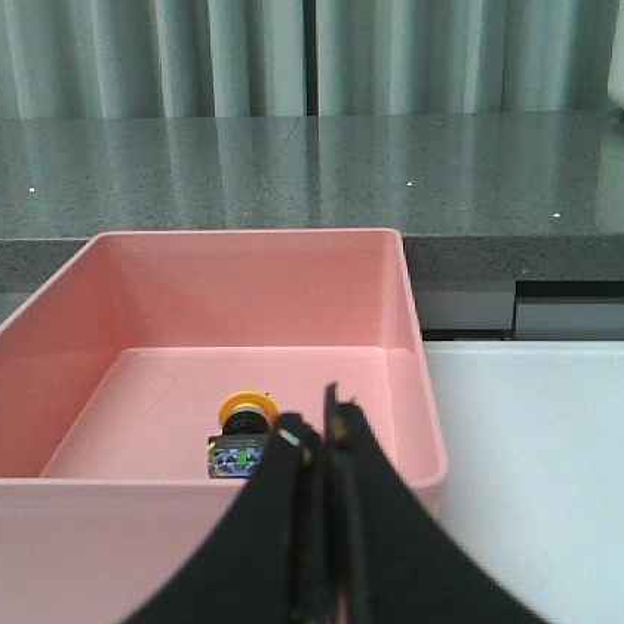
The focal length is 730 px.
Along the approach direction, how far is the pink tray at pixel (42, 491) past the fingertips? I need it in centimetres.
13.7cm

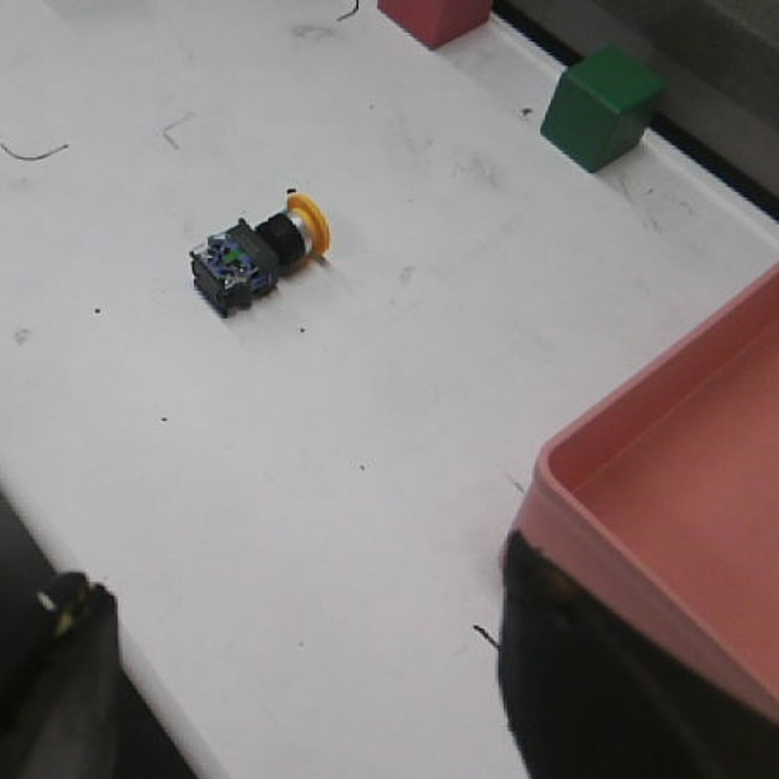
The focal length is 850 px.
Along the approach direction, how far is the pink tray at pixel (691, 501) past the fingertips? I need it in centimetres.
29.2cm

